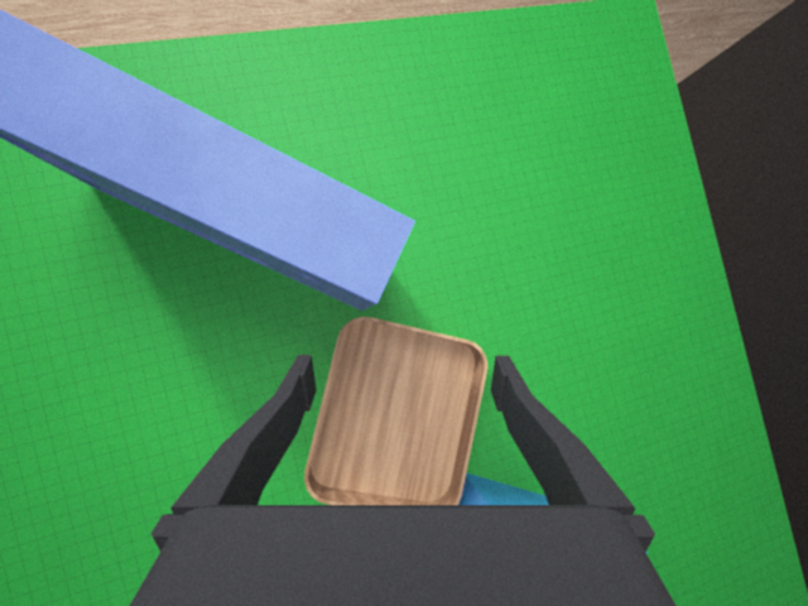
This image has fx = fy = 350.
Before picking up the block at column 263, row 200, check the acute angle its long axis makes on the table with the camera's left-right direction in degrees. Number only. 24
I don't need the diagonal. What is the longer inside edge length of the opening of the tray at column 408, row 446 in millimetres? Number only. 122
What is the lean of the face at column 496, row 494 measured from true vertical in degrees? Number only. 0
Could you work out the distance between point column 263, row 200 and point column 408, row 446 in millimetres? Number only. 198
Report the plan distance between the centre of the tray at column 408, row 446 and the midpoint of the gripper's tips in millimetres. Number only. 43
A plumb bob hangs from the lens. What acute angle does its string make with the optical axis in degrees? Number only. 11
